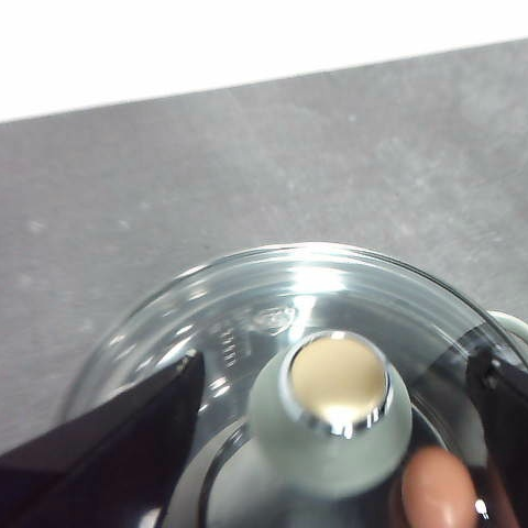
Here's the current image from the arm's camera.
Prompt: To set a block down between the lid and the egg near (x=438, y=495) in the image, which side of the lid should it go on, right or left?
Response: right

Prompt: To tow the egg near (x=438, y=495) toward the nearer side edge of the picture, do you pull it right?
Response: yes

